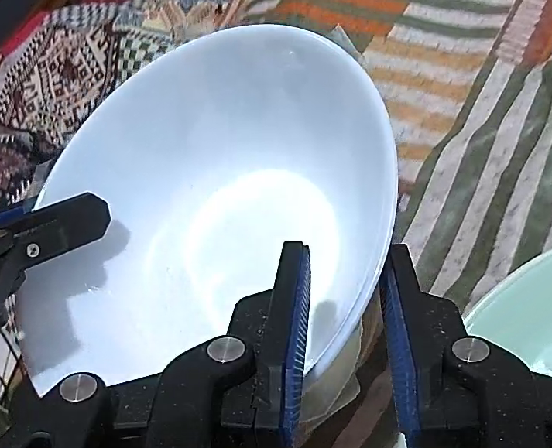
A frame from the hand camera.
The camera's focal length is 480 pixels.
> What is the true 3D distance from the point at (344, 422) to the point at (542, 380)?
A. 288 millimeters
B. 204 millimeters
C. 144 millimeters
C.
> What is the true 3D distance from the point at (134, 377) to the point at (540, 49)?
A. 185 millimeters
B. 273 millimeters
B.
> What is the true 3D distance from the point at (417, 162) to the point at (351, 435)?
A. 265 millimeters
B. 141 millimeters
B.
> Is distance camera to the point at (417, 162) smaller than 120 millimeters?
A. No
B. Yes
A.
